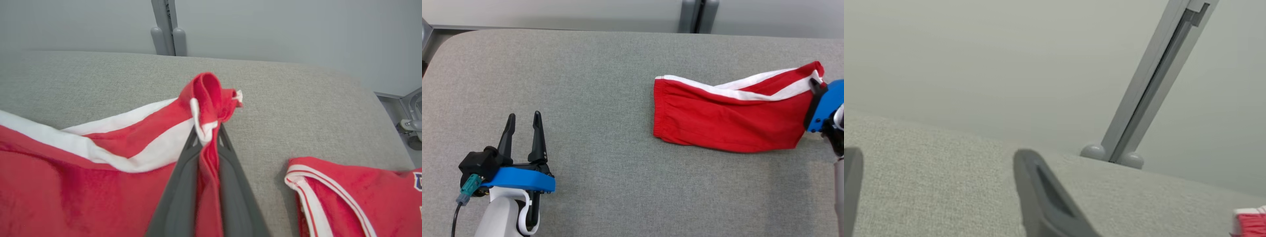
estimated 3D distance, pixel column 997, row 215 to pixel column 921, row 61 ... 41.3 cm.
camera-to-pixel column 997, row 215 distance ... 27.6 cm.
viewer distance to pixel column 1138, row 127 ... 73.5 cm.
